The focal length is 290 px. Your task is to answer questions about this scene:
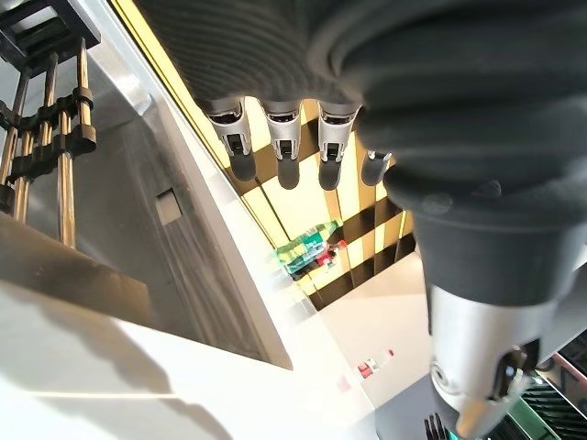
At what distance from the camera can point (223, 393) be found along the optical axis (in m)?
0.14

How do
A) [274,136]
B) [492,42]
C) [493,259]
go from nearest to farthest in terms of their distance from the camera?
[492,42] < [493,259] < [274,136]

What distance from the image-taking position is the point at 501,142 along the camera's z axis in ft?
0.18

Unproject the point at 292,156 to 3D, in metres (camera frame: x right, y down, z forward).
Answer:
(-0.004, -0.045, 0.159)

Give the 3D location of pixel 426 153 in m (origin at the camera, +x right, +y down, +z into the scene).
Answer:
(0.027, -0.018, 0.063)

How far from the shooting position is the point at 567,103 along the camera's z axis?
0.05 meters

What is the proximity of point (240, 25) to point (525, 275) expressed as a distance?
8.8cm

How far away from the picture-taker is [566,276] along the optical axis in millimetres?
71

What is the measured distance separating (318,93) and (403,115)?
0.03 meters

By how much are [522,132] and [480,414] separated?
0.11m

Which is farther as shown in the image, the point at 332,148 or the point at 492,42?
the point at 332,148

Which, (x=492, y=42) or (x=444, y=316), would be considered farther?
(x=444, y=316)

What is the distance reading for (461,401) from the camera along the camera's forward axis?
4.42 inches

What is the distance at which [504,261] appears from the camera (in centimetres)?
6.9

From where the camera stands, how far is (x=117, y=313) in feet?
0.30

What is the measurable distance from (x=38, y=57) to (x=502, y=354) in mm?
438

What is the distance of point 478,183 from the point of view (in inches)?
2.47

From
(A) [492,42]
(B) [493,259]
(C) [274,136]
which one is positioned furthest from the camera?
(C) [274,136]

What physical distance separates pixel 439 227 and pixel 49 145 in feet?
0.82

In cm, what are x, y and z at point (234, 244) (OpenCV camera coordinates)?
(-6.5, 0.7, 28.6)

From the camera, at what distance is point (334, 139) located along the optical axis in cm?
15.1

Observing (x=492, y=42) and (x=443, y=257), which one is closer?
(x=492, y=42)

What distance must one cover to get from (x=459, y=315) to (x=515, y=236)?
34 millimetres
